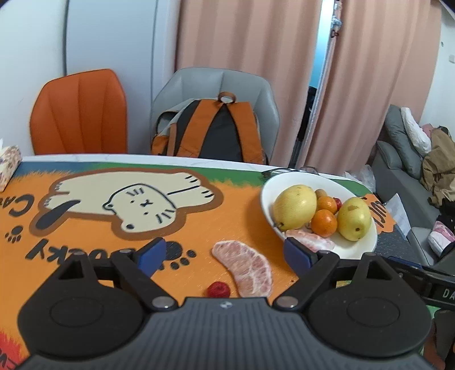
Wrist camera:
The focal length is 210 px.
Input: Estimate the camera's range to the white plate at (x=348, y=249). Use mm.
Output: 282 mm.
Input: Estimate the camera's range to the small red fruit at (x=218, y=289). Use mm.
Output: 209 mm.
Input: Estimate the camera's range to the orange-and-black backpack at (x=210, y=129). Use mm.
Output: 650 mm.
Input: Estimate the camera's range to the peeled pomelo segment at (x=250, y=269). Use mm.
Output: 237 mm.
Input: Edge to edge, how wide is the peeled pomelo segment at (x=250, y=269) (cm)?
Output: 4.3 cm.
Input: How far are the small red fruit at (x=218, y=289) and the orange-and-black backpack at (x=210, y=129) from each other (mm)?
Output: 534 mm.
